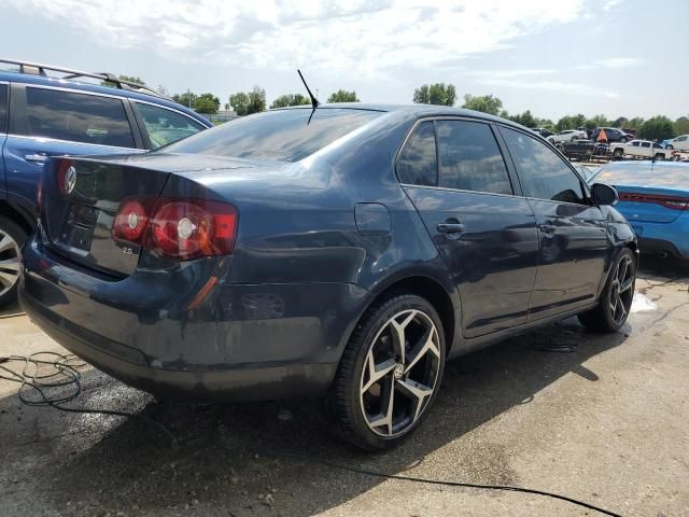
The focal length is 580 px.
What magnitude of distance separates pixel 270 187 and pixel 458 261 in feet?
3.64

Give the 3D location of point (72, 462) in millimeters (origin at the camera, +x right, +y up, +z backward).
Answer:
(-1155, -867, -2475)

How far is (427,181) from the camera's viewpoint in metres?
2.91

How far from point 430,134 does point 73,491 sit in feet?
7.56

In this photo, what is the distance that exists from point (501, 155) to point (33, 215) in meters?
3.39

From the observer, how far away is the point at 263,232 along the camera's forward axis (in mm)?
2152

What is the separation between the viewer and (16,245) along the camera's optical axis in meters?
4.33

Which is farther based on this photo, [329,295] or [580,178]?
[580,178]

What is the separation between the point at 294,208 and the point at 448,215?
3.11 feet

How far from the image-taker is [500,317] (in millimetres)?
3326

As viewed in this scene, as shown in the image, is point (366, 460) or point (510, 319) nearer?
point (366, 460)

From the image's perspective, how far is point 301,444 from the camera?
2752mm

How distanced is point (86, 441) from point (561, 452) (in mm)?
2241

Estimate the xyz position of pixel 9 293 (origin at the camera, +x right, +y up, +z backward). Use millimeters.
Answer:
(-2512, -262, -4363)

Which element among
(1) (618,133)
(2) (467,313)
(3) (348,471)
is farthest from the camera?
(1) (618,133)

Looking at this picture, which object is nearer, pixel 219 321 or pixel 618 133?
pixel 219 321

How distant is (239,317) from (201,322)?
0.14 m

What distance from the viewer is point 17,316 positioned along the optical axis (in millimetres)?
4340

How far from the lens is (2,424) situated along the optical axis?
2.77 metres

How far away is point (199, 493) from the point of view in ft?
7.56

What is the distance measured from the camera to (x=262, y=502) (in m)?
2.29

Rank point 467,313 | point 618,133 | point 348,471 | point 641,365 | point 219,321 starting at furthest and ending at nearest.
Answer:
point 618,133, point 641,365, point 467,313, point 348,471, point 219,321

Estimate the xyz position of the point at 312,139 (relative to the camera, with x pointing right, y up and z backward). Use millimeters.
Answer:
(-152, 568, -2781)
